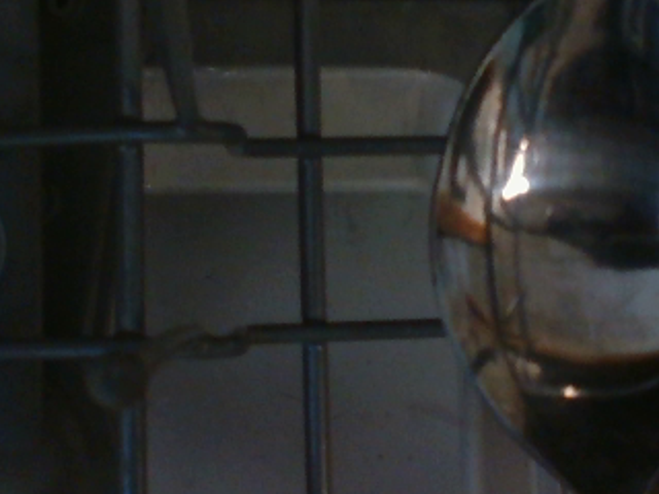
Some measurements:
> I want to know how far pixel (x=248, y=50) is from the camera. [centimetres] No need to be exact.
57
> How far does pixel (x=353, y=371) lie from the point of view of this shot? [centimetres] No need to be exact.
59
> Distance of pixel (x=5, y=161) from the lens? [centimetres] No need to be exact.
20
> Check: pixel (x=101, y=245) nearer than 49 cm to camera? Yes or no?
Yes
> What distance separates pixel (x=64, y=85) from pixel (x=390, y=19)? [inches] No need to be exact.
14
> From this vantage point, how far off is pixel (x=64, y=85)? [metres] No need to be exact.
0.22
